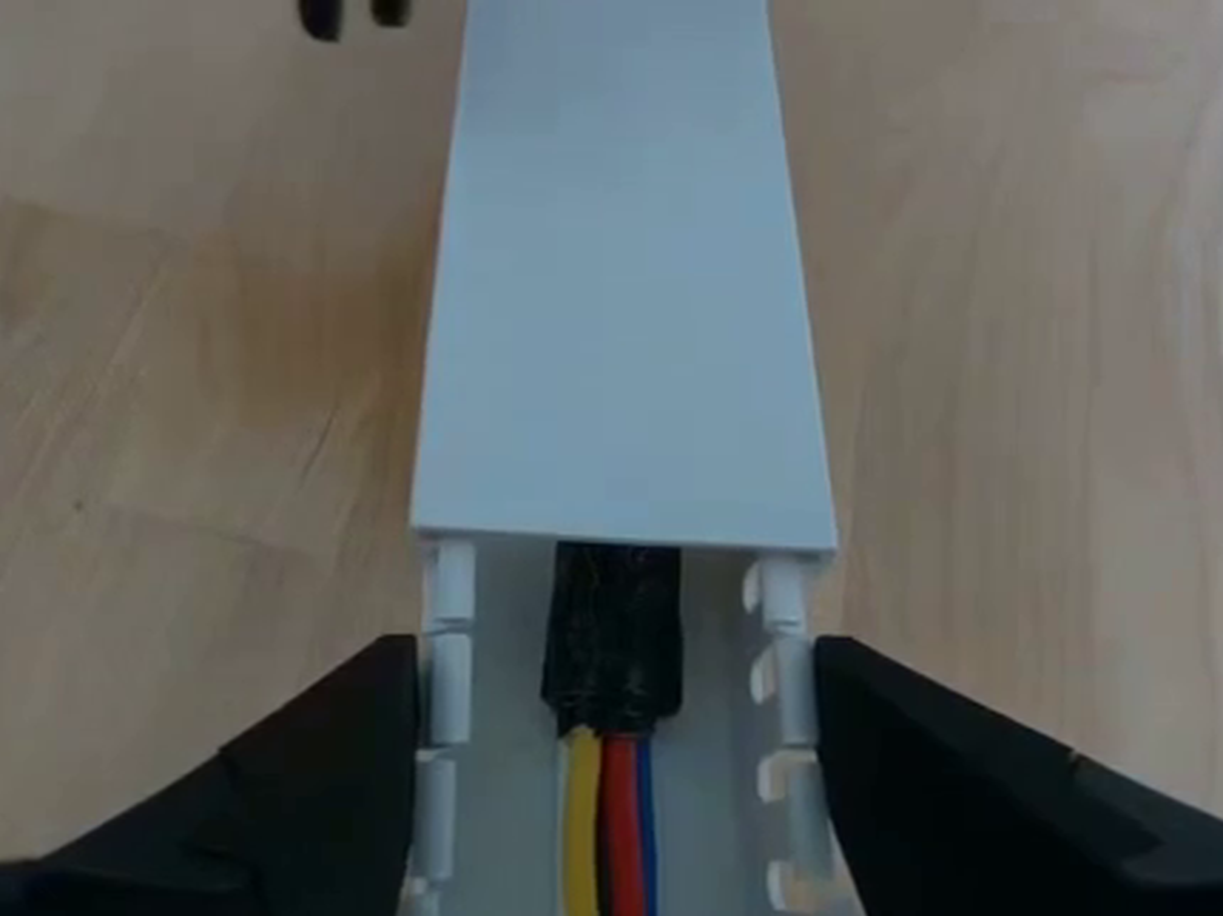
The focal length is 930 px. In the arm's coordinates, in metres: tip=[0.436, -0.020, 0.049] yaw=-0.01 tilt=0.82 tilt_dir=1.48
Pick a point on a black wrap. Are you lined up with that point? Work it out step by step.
Black wrap: at (615, 652)
Where the gripper would land if lowered vertically: (586, 711)
Offset right in the image ≈ 0.004 m
Offset up in the image ≈ 0.008 m
Image right, in the arm's axes = (cos(yaw), sin(yaw)) = (cos(-0.01), sin(-0.01)) = (1.000, -0.010)
Image up, in the arm's axes = (-sin(yaw), cos(yaw)) = (0.010, 1.000)
Move = offset right × image right + offset up × image up = 0.004 × (1.000, -0.010) + 0.008 × (0.010, 1.000) = (0.004, 0.008) m
Target = tip + move = (0.436, -0.020) + (0.004, 0.008) = (0.440, -0.012) m
Length of the move = √(0.004² + 0.008²) = 0.009 m
Lined up (within 0.02 m)? 0.009 < 0.02, so yes
